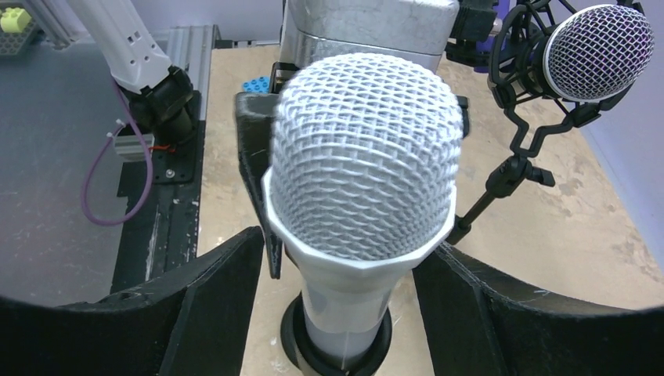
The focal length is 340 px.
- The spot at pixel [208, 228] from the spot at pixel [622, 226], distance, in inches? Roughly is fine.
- Approx. 26 inches.
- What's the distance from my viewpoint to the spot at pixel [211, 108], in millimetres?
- Approx. 636 millimetres.
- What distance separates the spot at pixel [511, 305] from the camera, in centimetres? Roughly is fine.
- Approx. 7 centimetres.
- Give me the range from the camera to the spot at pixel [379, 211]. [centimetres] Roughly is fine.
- Approx. 7 centimetres.
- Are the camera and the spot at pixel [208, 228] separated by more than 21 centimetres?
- Yes.
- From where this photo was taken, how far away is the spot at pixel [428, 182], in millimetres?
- Approx. 69 millimetres.
